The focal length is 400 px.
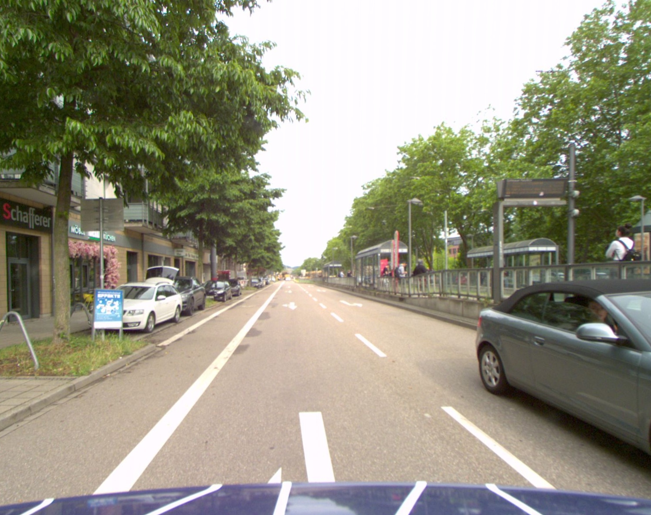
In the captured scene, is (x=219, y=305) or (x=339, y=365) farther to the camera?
(x=219, y=305)

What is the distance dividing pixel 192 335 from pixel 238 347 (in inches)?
117

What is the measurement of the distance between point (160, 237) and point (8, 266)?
48.6 feet

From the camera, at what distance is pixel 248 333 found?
11910mm

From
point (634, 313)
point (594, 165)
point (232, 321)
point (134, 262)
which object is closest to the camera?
point (634, 313)

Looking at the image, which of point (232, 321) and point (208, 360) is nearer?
point (208, 360)

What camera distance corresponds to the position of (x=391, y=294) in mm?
21295

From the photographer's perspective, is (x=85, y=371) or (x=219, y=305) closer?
(x=85, y=371)

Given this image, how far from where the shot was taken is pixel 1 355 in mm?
7564

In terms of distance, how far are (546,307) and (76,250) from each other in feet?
55.8

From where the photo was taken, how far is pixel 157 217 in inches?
887

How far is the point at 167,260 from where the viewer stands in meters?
29.4

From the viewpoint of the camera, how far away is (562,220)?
4130 cm

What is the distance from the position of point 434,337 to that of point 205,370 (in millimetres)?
5987

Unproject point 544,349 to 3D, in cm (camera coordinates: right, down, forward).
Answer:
(212, 91, 410)

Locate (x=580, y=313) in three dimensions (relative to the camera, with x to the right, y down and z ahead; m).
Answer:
(2.30, 0.53, 3.87)

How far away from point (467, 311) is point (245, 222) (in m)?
14.5

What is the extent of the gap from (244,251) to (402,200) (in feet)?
72.3

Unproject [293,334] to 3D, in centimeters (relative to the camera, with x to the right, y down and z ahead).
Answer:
(-103, 227, 1149)

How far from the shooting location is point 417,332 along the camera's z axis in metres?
11.3

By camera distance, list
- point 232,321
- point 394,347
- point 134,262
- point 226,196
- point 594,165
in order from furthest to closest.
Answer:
1. point 594,165
2. point 134,262
3. point 226,196
4. point 232,321
5. point 394,347

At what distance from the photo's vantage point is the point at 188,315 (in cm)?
1592

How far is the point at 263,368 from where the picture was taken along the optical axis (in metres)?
7.33
